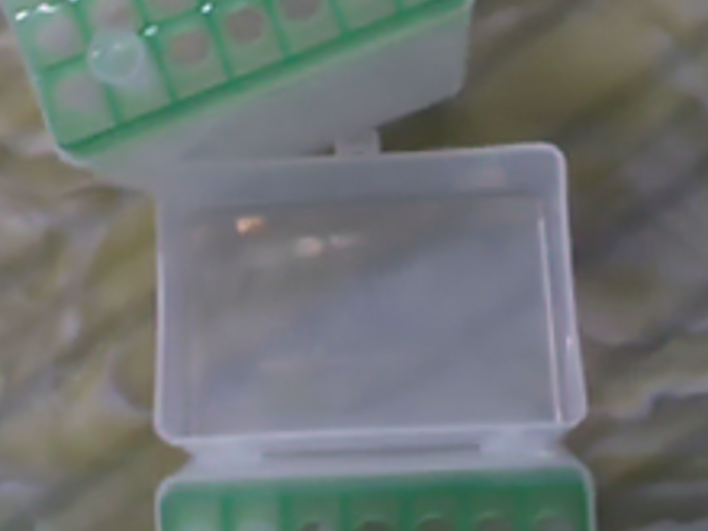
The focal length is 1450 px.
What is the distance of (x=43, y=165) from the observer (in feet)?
1.786

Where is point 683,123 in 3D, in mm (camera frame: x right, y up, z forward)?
(121, 52, 535)

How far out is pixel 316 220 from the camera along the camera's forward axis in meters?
0.536

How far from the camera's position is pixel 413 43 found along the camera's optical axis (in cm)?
41.3

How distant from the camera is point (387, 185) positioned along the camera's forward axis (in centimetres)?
47.1

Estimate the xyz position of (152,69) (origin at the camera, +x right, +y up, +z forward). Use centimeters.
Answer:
(-5.6, 5.5, 40.3)

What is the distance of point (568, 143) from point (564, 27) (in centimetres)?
4.3

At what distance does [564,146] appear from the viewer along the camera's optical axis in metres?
0.537

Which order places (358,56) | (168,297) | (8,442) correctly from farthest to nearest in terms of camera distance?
1. (8,442)
2. (168,297)
3. (358,56)

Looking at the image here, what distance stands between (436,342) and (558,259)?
0.092m

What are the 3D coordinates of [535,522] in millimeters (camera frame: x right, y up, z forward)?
(52, -73, 416)

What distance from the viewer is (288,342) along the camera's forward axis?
1.777ft

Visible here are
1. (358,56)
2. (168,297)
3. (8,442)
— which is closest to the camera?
(358,56)

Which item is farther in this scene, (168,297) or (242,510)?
(168,297)

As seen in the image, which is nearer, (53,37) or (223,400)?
(53,37)

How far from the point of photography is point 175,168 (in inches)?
17.52

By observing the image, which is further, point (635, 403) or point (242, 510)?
point (635, 403)

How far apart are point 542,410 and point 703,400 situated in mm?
60

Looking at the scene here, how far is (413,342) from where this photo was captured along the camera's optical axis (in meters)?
0.540

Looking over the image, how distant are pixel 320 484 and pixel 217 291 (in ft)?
0.452

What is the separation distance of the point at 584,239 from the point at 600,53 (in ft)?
0.226

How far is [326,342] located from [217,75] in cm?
16.3

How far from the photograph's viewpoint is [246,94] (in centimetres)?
40.4
